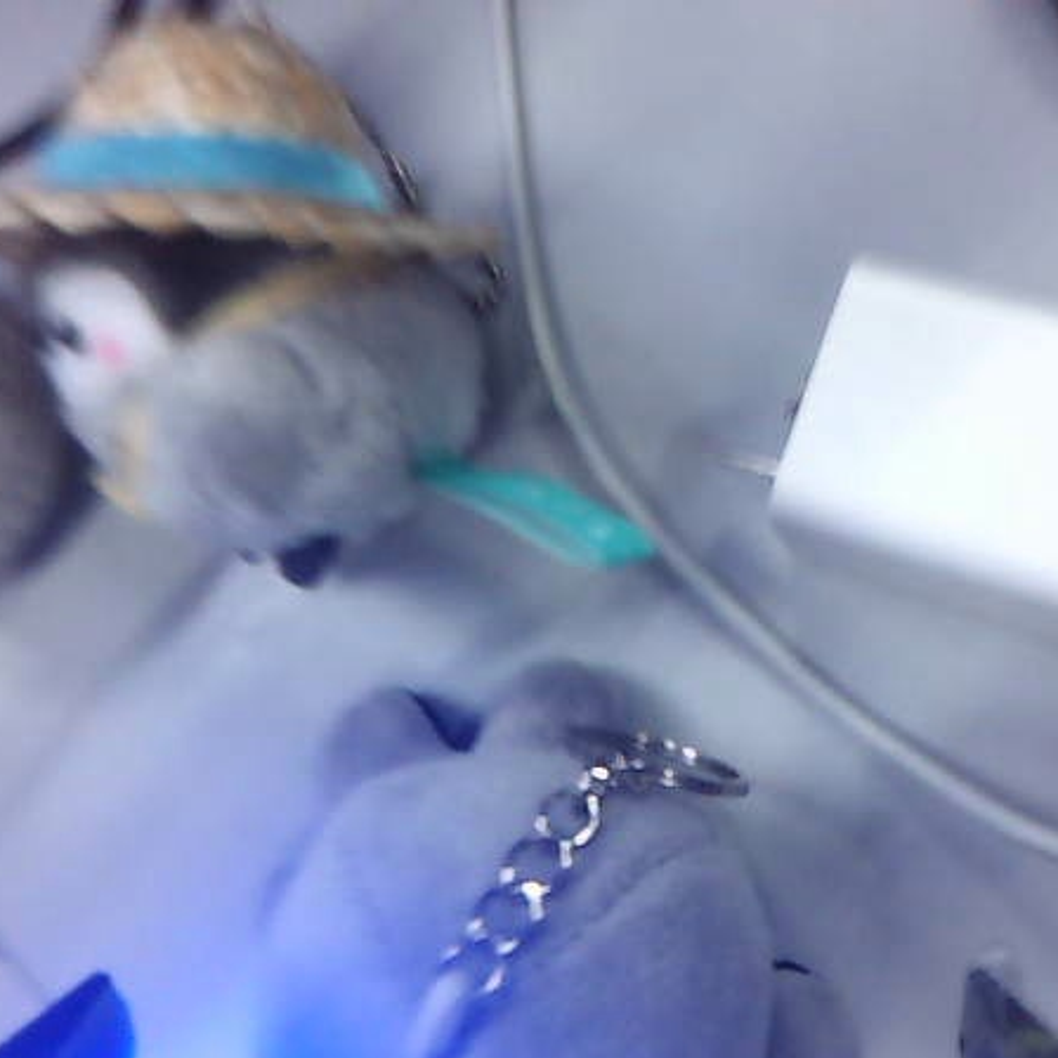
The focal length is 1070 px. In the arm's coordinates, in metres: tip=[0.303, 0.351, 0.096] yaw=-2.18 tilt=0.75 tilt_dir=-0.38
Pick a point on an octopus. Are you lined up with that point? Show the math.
Octopus: at (579, 995)
Spot straight below the gripper: (572, 958)
Error right in the picture ~ 0.001 m
Error up in the picture ~ -0.004 m
Picture right, in the arm's axes = (cos(yaw), sin(yaw)) = (cos(-2.18), sin(-2.18)) = (-0.572, -0.820)
Picture up, in the arm's axes = (-sin(yaw), cos(yaw)) = (0.820, -0.572)
Move = error right * picture right + error up * picture up = 0.001 * (-0.572, -0.820) + (-0.004) * (0.820, -0.572) = (-0.004, 0.001) m
Target = tip + move = (0.303, 0.351) + (-0.004, 0.001) = (0.299, 0.352) m
Distance to move = sqrt((-0.004)**2 + 0.001**2) = 0.004 m
Lined up (within 0.02 m)? 0.004 < 0.02, so yes
